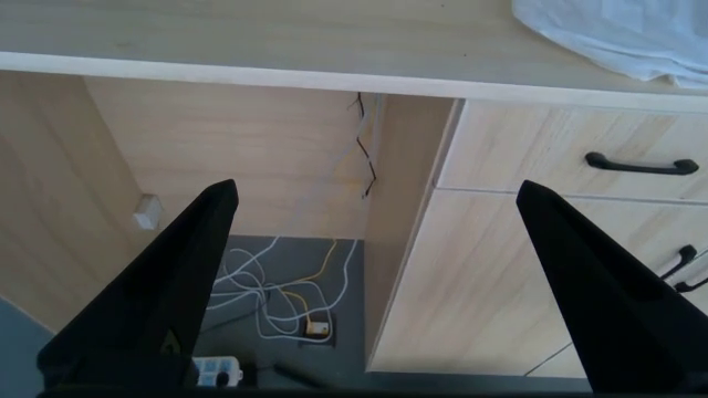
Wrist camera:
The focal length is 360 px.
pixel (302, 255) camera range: 130.4 cm
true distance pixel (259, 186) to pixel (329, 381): 63.2 cm
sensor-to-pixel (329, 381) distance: 107.0 cm
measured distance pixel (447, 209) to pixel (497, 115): 15.6 cm
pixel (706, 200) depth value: 48.4 cm
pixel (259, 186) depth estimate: 114.8 cm
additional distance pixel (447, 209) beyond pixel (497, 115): 11.5 cm
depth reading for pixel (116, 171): 100.8 cm
